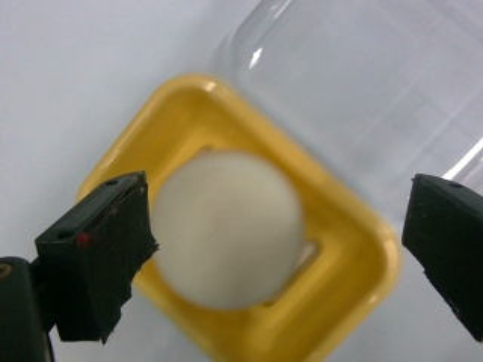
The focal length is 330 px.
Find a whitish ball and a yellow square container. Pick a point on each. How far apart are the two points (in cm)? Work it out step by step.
Whitish ball: at (227, 228), depth ≈ 13.1 cm
Yellow square container: at (349, 272), depth ≈ 15.7 cm
Gap across the image ≈ 6.2 cm
Depth gap = 15.7 − 13.1 = 2.6 cm
Distance = √(gap across the image² + depth gap²) = √(6.2² + 2.6²) = 6.7 cm
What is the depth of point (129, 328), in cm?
18.7
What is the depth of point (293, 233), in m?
0.131
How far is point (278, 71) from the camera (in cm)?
17.2
